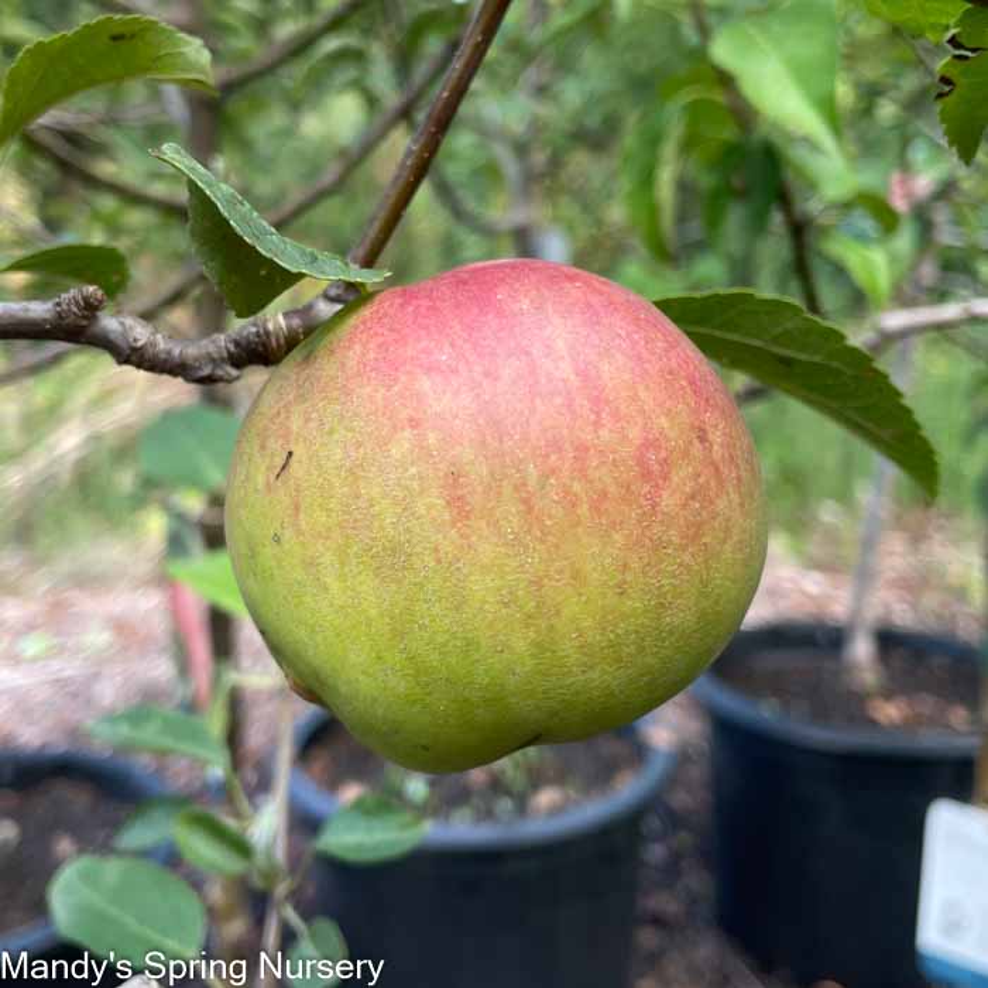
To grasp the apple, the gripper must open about 7.7 centimetres.
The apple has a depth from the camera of 21.1 centimetres.
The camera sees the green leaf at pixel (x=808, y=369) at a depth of 23.7 centimetres.
